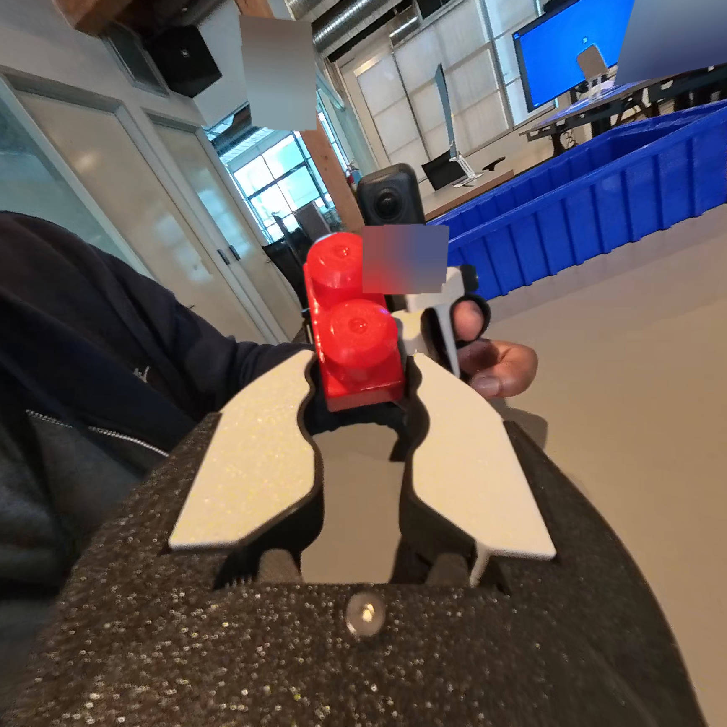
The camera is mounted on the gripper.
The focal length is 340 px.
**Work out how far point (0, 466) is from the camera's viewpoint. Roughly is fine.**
About 22 centimetres from the camera.

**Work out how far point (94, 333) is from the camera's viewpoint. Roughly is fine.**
About 31 centimetres from the camera.

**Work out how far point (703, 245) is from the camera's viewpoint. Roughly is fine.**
About 35 centimetres from the camera.

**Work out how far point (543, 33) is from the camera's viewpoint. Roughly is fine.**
About 409 centimetres from the camera.

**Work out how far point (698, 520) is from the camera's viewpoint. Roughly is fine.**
About 16 centimetres from the camera.

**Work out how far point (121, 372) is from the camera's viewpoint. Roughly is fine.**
About 30 centimetres from the camera.

